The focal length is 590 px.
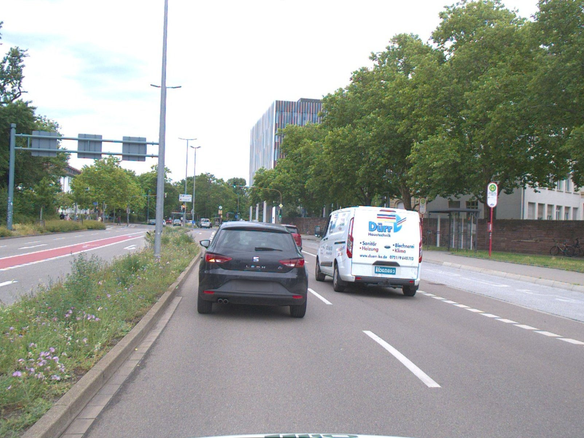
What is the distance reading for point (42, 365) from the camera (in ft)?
15.8

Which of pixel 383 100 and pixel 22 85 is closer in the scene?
pixel 383 100

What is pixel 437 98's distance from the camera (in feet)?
135

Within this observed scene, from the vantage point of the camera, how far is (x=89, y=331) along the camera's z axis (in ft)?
21.0

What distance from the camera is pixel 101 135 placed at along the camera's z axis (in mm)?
44565

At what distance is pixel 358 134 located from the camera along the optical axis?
48483 mm

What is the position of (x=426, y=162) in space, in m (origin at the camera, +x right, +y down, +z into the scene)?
(9.24, -3.71, 40.82)

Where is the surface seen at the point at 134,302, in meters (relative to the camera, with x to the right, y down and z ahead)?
(-2.35, 1.18, 8.75)

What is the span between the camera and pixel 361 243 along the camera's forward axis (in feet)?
42.4

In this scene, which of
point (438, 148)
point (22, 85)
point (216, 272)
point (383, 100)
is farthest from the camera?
point (22, 85)

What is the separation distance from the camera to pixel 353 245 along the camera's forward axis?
13046 millimetres

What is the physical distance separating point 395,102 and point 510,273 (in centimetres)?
2834

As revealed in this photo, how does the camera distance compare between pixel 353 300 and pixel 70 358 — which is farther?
pixel 353 300

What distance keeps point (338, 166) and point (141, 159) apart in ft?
60.3

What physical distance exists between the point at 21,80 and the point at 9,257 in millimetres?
37421

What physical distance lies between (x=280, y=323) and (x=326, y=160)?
42.5 meters

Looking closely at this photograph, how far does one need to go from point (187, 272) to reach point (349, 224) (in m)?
4.53

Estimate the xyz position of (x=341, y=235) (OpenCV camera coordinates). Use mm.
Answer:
(1179, 369, 14008)

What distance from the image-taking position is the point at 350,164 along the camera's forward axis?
4956 cm

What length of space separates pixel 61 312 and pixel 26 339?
1.58m

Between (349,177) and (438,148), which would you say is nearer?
(438,148)

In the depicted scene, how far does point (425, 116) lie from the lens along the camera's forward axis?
41889 mm

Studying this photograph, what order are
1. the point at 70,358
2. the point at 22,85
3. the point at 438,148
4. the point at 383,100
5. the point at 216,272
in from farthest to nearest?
the point at 22,85 → the point at 383,100 → the point at 438,148 → the point at 216,272 → the point at 70,358
